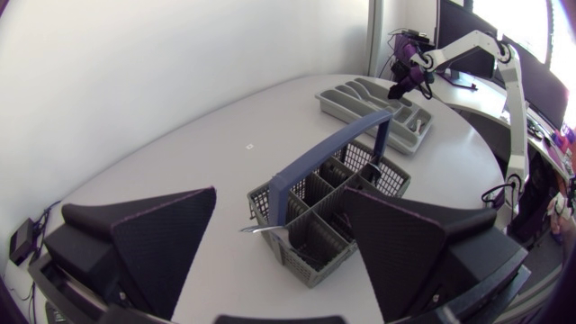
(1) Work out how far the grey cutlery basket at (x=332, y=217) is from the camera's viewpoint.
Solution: Approximately 12.5 inches
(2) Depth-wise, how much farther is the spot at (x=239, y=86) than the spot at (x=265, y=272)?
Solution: Approximately 18.3 inches
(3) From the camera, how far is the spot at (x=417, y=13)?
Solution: Approximately 54.4 inches
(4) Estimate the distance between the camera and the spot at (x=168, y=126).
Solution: Approximately 24.9 inches
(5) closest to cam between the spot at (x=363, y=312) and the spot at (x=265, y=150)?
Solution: The spot at (x=363, y=312)
